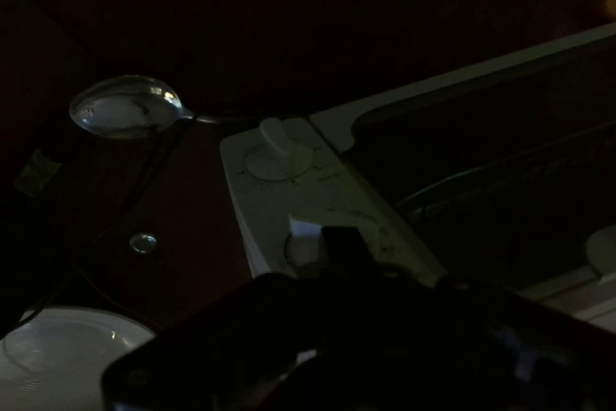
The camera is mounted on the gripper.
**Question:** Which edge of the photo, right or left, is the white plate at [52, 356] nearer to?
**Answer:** Left

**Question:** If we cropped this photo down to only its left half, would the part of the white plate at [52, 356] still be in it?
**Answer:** Yes

